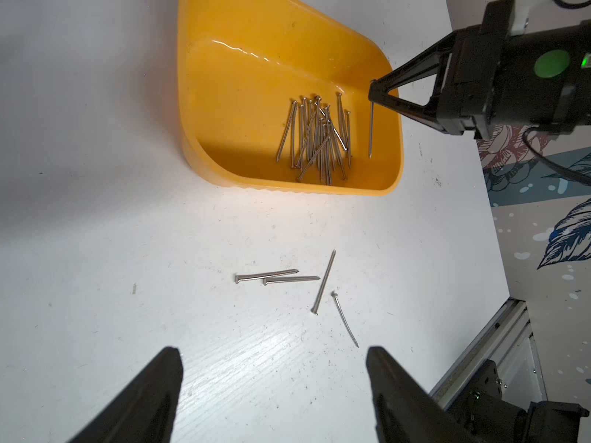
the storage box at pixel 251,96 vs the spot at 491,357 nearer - The storage box at pixel 251,96.
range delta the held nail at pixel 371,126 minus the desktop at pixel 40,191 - 0.147 m.
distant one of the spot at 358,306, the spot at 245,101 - The spot at 358,306.
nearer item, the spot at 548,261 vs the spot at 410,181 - The spot at 410,181.
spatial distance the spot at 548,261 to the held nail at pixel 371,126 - 0.567 m.
